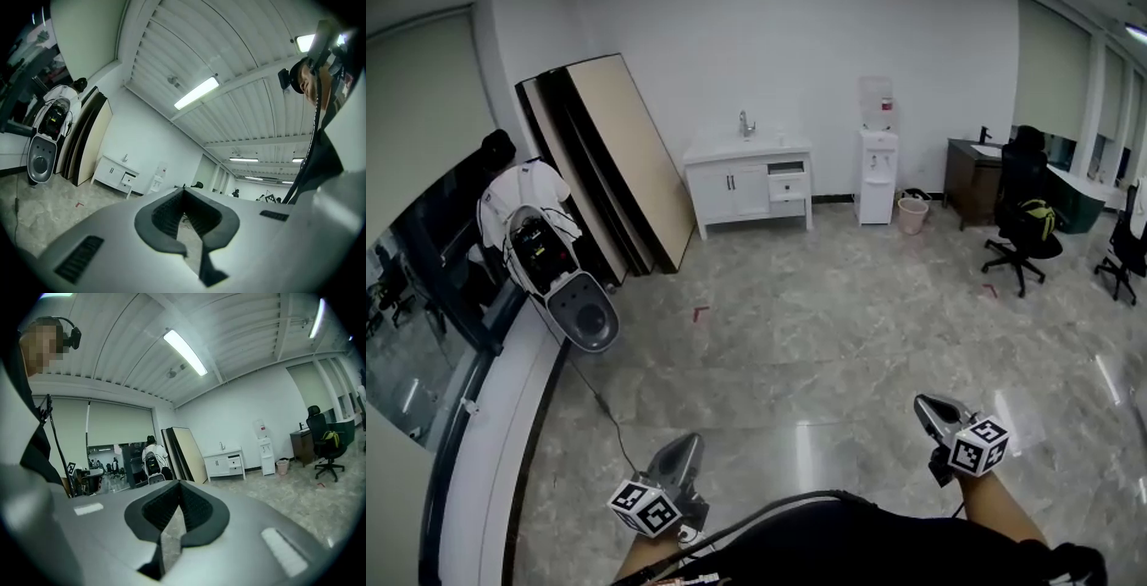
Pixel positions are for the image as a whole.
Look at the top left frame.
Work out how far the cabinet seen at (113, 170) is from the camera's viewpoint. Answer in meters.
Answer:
approximately 1.708 meters
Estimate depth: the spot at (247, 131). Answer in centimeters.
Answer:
approximately 220.9 centimeters
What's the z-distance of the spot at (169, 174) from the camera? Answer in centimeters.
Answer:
approximately 310.5 centimeters
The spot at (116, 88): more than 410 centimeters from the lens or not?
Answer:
no
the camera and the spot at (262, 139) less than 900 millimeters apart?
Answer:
no
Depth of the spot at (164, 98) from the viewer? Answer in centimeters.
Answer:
approximately 244.9 centimeters
